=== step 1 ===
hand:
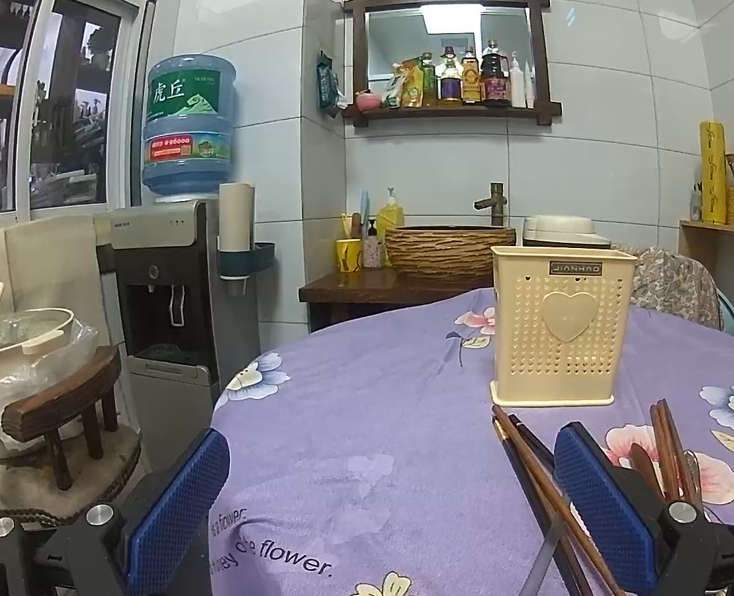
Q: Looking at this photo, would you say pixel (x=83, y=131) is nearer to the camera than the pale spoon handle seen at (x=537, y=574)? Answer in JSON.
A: {"answer": false}
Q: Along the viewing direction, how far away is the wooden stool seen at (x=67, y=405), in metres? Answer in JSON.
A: {"answer_m": 0.383}
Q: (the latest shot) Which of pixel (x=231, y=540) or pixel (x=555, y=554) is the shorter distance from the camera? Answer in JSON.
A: {"answer": "pixel (x=555, y=554)"}
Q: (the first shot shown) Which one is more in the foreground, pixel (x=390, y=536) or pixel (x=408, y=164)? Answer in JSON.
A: {"answer": "pixel (x=390, y=536)"}
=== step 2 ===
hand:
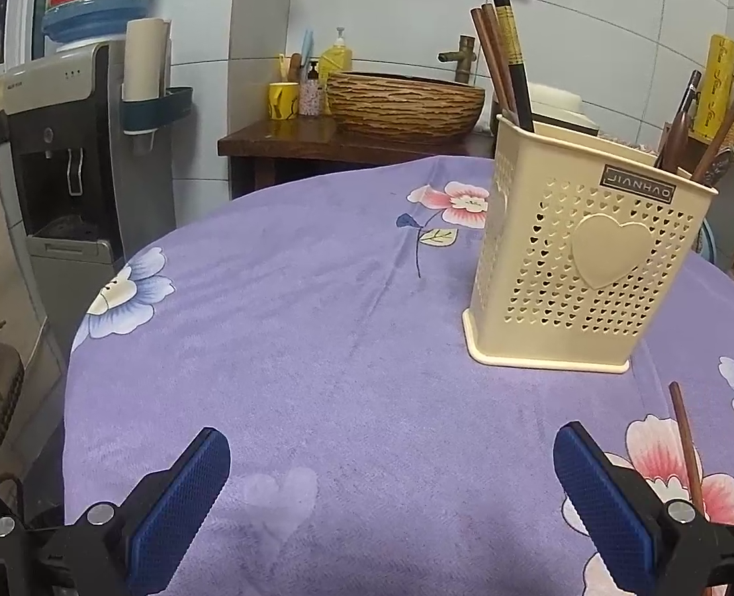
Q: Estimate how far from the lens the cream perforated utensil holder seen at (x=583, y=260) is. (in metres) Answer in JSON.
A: {"answer_m": 0.214}
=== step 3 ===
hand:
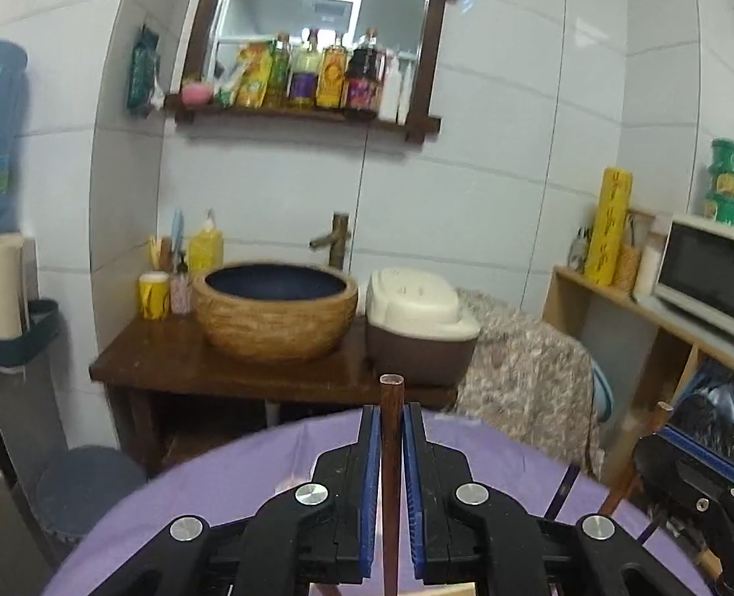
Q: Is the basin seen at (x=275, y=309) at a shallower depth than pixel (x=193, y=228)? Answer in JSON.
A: {"answer": true}
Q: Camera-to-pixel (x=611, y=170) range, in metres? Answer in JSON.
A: {"answer_m": 1.018}
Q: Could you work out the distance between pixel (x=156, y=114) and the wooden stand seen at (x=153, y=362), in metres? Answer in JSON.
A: {"answer_m": 0.665}
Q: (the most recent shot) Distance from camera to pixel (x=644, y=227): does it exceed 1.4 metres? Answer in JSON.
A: {"answer": false}
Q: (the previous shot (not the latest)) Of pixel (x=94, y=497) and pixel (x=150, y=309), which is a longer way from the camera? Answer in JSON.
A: {"answer": "pixel (x=150, y=309)"}
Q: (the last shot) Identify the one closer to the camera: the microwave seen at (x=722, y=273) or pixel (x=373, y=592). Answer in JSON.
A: {"answer": "pixel (x=373, y=592)"}
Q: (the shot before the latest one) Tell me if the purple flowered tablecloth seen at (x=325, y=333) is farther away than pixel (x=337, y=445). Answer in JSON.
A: {"answer": true}
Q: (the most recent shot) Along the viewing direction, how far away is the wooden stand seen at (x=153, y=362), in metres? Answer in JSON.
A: {"answer_m": 0.768}
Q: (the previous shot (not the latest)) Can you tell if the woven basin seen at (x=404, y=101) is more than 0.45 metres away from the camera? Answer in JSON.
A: {"answer": true}
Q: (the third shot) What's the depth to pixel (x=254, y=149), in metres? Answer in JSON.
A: {"answer_m": 1.062}
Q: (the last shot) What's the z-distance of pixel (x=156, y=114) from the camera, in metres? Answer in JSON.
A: {"answer_m": 0.921}
